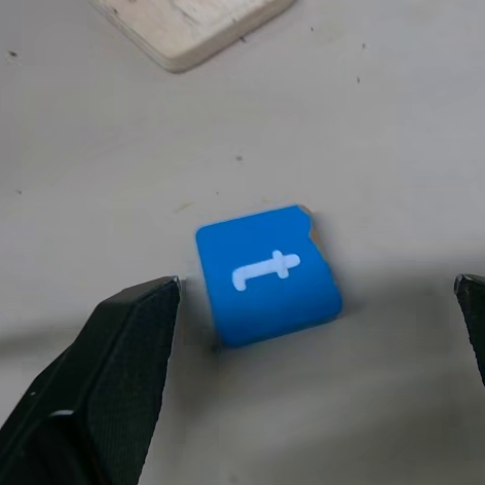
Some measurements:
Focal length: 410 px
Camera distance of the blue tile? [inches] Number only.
3.8
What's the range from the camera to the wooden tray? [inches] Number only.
5.2
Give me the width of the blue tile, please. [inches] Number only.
1.1
